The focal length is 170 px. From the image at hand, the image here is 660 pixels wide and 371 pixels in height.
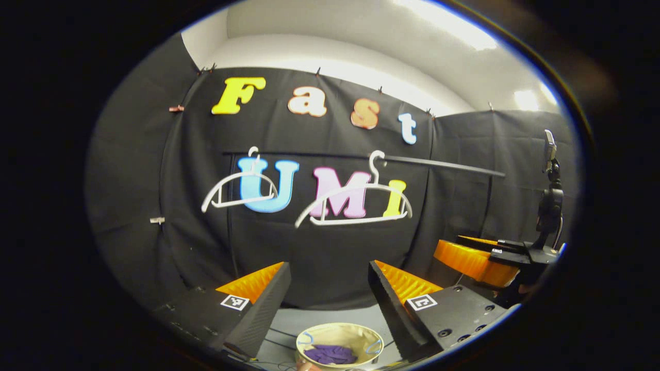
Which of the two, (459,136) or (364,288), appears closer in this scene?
(459,136)

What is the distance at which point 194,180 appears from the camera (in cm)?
68.9

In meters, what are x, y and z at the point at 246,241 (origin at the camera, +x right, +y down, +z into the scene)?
(-0.467, 0.339, 0.792)

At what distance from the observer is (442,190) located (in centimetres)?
92.6

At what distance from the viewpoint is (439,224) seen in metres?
0.92

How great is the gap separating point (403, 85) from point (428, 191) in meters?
1.26

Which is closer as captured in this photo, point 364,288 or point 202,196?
point 202,196

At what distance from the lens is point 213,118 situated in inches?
26.87

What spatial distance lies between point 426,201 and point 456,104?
1.55 m

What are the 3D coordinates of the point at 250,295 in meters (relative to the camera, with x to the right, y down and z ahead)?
(-0.051, 0.079, 0.076)

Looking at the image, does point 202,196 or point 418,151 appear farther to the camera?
point 418,151

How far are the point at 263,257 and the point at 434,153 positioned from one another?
1.26m

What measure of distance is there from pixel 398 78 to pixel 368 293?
220.9 centimetres

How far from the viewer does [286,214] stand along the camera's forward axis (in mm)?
841

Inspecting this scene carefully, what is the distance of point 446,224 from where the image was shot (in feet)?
2.87

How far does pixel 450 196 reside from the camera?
2.864ft

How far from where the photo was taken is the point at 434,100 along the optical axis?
1270mm
